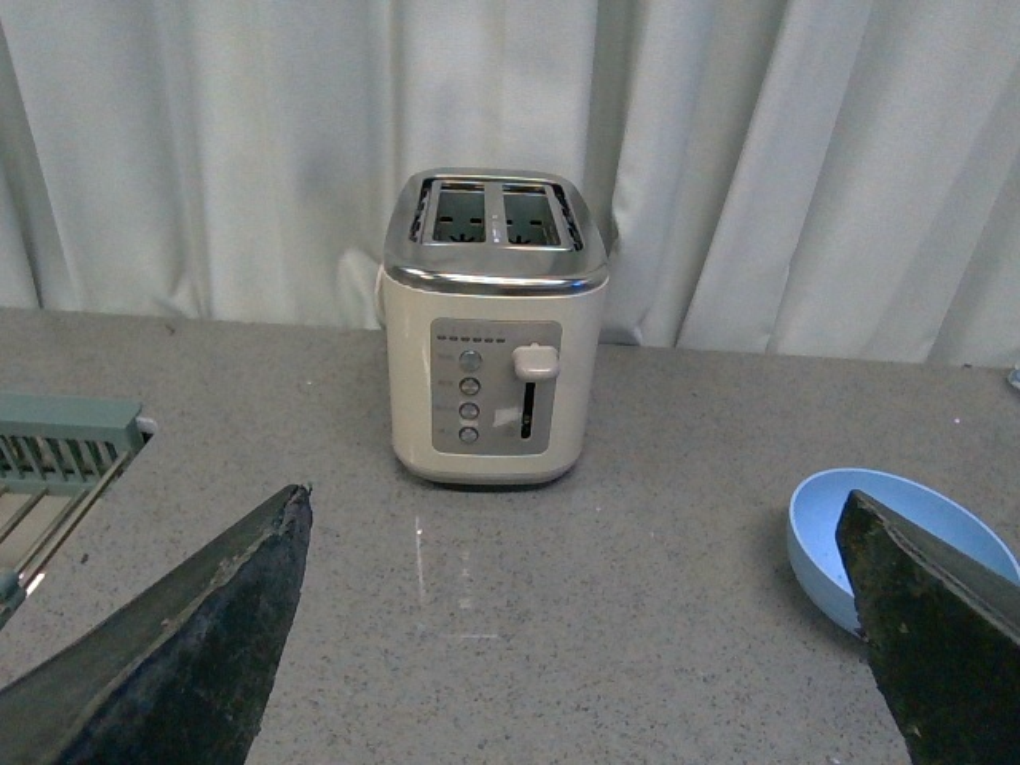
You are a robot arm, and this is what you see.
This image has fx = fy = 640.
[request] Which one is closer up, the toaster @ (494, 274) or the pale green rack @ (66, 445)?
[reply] Closer: the toaster
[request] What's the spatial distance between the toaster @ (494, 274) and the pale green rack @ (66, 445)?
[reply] About 43.2 cm, straight-line.
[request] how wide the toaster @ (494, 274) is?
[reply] The toaster @ (494, 274): about 14.3 cm.
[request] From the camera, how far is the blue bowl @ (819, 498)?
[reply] 45.0 cm.
